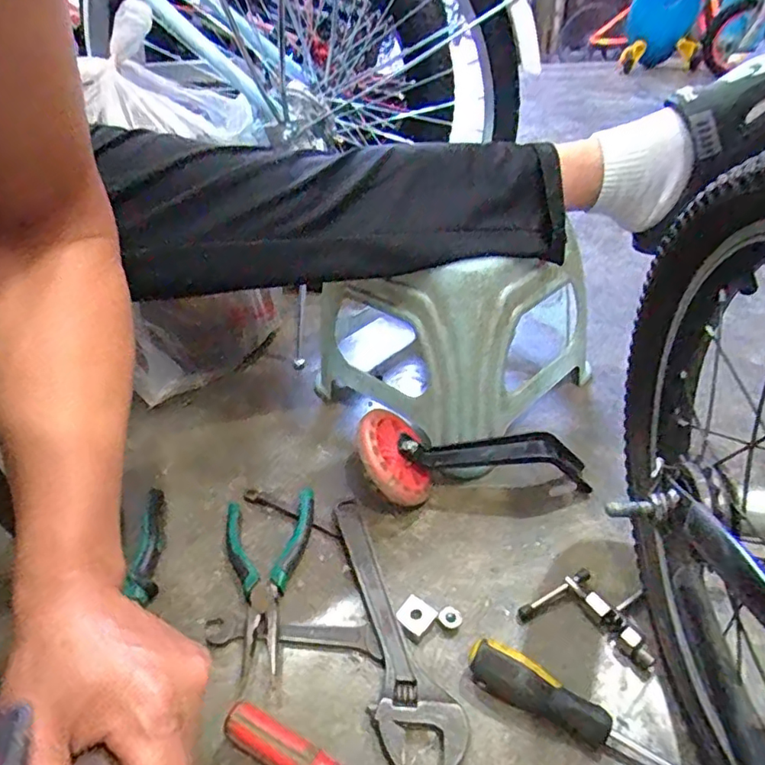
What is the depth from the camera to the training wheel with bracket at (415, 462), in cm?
58.2
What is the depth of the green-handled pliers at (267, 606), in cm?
49.3
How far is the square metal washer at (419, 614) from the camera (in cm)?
46.8
